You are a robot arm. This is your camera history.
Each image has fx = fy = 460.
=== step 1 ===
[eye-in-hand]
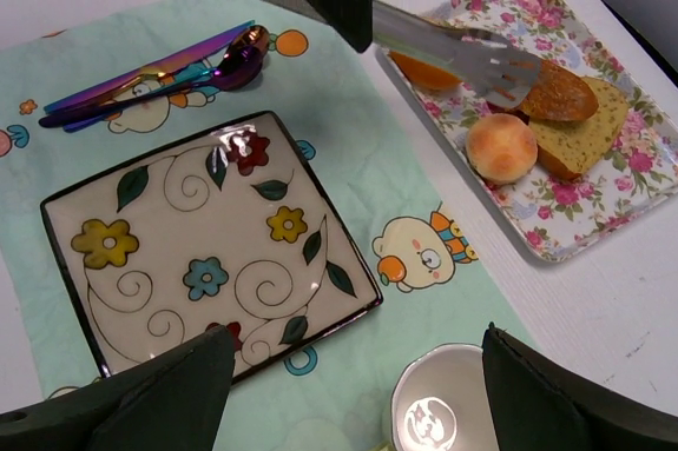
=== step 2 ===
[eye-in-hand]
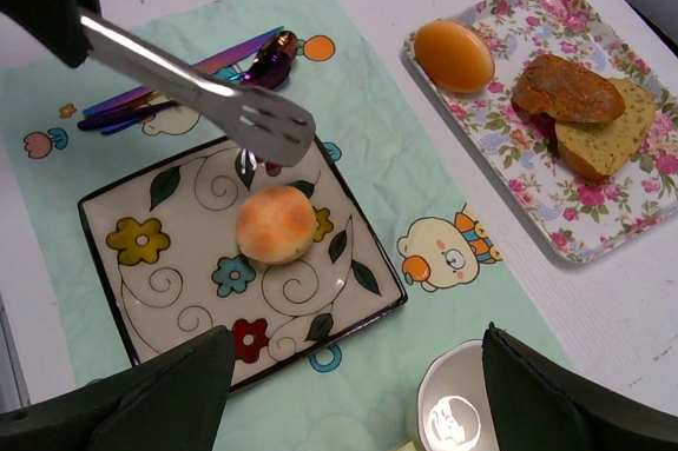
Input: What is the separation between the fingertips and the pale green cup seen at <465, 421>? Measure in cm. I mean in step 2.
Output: 22.8 cm.
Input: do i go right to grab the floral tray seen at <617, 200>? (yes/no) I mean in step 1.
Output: Yes.
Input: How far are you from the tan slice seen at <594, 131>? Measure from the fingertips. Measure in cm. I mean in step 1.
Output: 38.6 cm.
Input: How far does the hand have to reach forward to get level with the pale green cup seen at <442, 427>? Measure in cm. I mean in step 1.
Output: 5.6 cm.
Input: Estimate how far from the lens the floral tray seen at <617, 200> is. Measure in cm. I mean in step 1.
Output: 43.5 cm.
